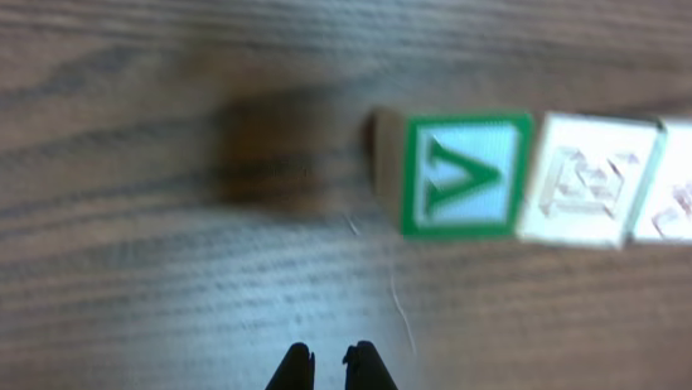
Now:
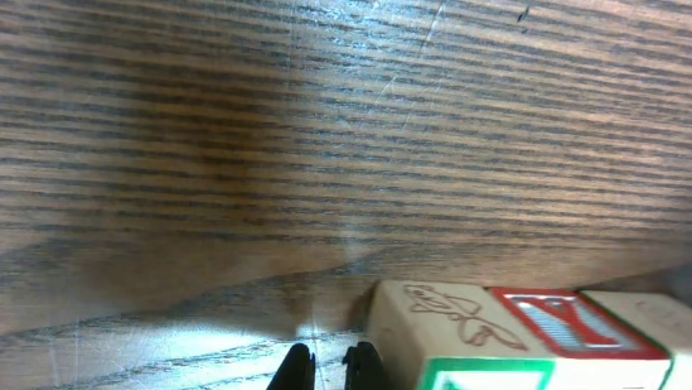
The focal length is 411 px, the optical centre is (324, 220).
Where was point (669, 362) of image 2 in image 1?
[658, 131]
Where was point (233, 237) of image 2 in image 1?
[264, 47]
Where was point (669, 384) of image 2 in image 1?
[663, 159]
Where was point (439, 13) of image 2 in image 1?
out of view
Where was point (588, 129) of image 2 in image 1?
out of view
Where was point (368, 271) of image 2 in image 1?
[382, 86]
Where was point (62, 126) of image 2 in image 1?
out of view
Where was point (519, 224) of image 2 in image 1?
[522, 42]
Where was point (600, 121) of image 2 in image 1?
out of view
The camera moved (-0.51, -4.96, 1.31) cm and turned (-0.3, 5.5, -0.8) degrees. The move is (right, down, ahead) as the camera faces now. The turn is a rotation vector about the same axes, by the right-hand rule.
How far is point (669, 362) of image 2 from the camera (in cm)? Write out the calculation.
Match in image 1: (658, 131)
Lens distortion: small
With the camera's turn undone = (658, 131) rotated by (0.3, -5.5, 0.8) degrees = (598, 139)
Shift in y = 139 - 362 = -223 px
Pixels from centre = 139 - 220 = -81 px
Depth = (focal length * move down - pixels from centre * move ahead) / shift = (411 * (-4.96) - (-81) * 1.31) / (-223) = (-2038.56 - (-106.11)) / (-223) = -1932.45 / (-223) = 8.7 cm
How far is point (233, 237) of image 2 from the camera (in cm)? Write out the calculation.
Match in image 1: (264, 47)
Lens distortion: small
With the camera's turn undone = (264, 47) rotated by (0.3, -5.5, 0.8) degrees = (225, 40)
Shift in y = 40 - 237 = -197 px
Pixels from centre = 40 - 220 = -180 px
Depth = (focal length * move down - pixels from centre * move ahead) / shift = (411 * (-4.96) - (-180) * 1.31) / (-197) = (-2038.56 - (-235.8)) / (-197) = -1802.76 / (-197) = 9.2 cm
